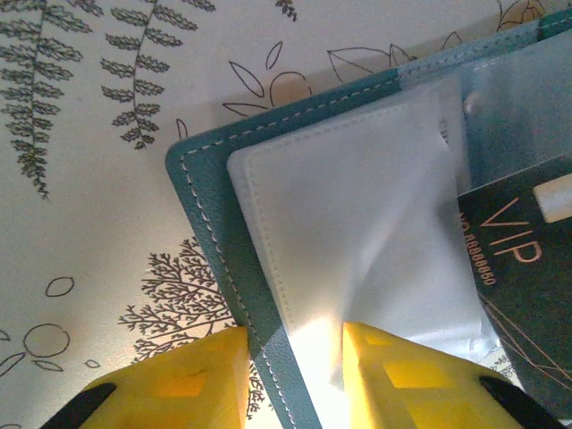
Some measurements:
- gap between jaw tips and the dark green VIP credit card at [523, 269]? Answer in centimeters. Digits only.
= 6.2
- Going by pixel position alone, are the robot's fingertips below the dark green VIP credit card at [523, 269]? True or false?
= true
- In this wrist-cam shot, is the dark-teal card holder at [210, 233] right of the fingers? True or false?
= false
